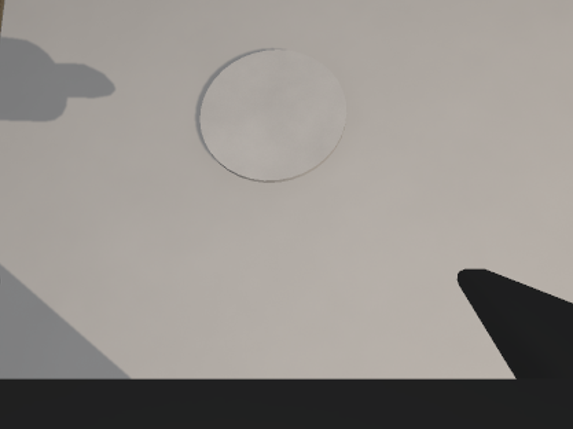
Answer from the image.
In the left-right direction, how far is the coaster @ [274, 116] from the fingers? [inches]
Right: 0.6 inches
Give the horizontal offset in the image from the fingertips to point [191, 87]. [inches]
Left: 1.6 inches
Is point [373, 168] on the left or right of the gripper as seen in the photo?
Right
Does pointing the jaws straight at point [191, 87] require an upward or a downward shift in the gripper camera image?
Up
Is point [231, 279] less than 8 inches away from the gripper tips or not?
Yes
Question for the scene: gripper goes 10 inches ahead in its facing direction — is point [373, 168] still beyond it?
No
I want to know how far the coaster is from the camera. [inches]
Roughly 11.6 inches
